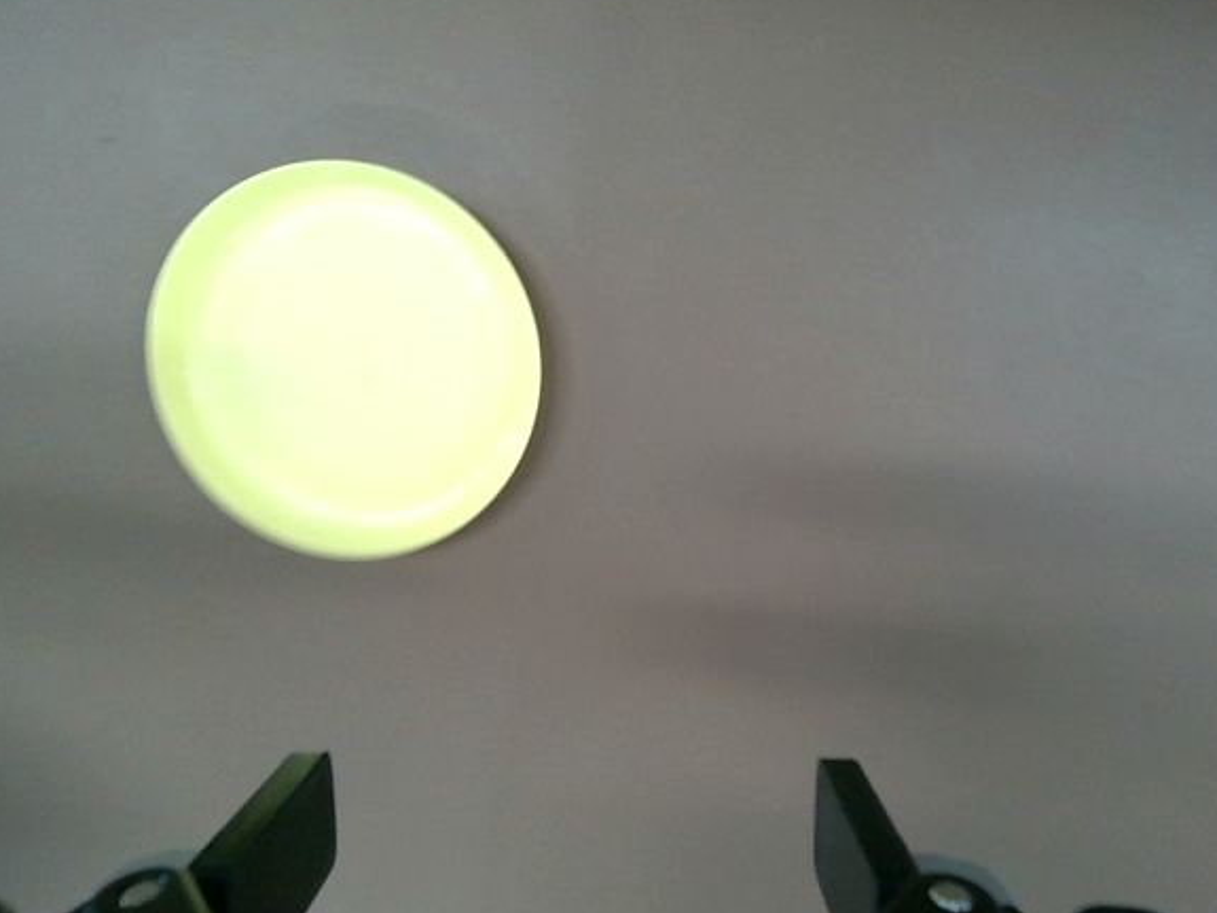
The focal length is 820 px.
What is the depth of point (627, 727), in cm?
43.9
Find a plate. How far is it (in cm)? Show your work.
Pixel: (348, 371)
Edges: (343, 162), (343, 558)
Size in pixels = 558 - 162 = 396 px
Actual size ≈ 18.7 cm
Distance = focal length · actual size / size in pixels = 820 · 18.7 / 396 = 38.7 cm
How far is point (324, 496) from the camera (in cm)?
40.7
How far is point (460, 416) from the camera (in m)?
0.398
